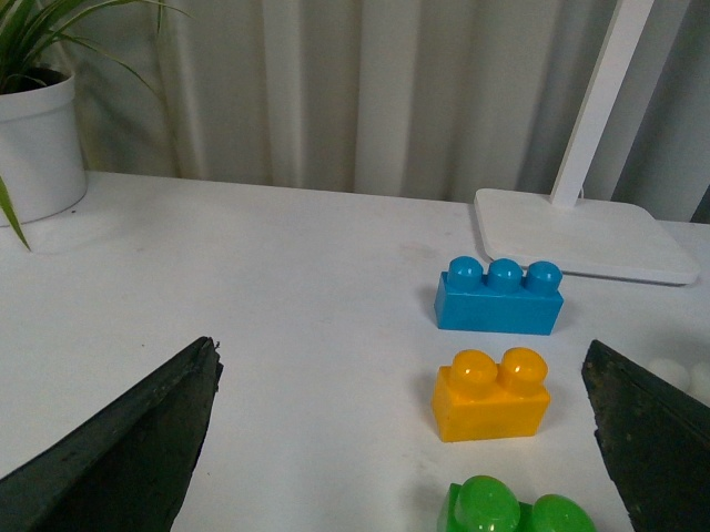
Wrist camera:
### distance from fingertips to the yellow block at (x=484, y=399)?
18.6cm.

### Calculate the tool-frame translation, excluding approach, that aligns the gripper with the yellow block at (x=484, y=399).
6.8cm to the right, 13.2cm down.

